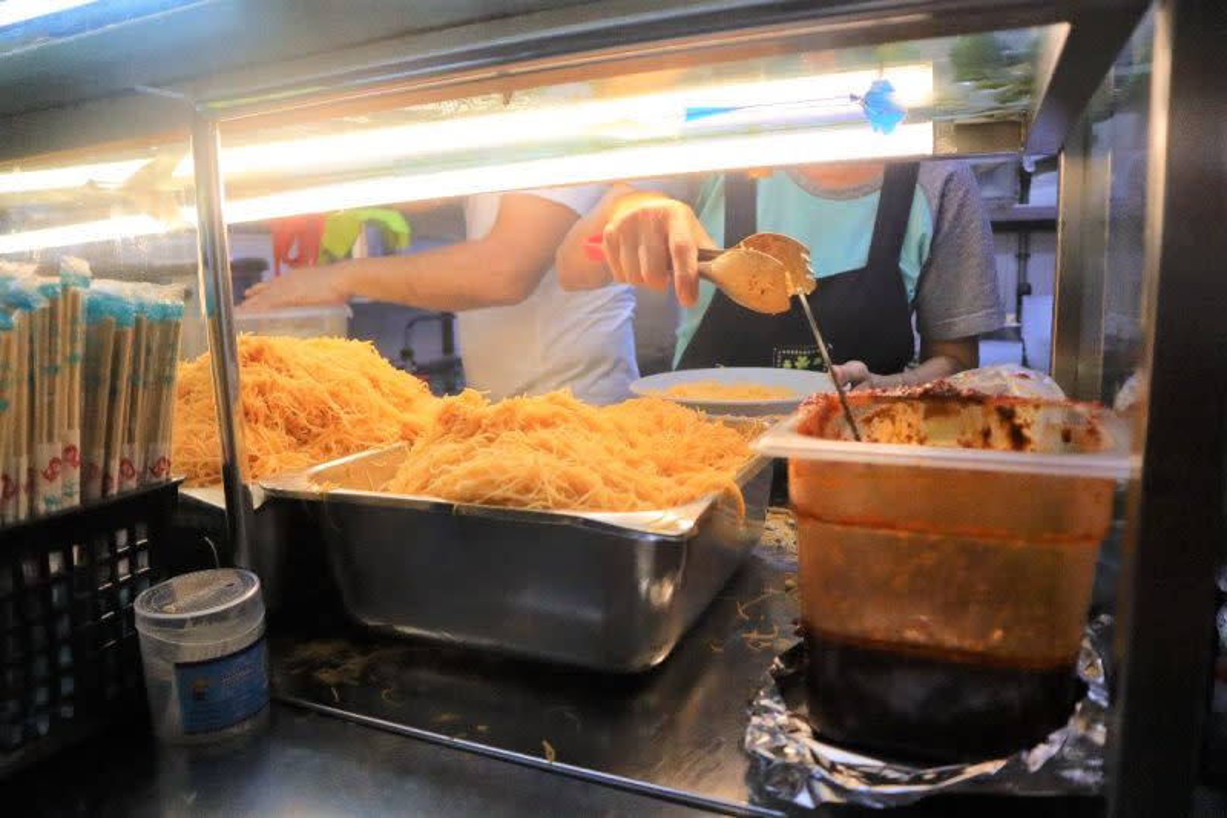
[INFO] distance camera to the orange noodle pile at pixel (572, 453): 93 cm
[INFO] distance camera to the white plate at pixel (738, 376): 137 cm
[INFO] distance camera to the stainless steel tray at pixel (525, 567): 84 cm
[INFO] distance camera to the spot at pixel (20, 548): 74 cm
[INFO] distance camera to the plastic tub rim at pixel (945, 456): 63 cm
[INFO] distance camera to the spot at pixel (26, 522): 75 cm
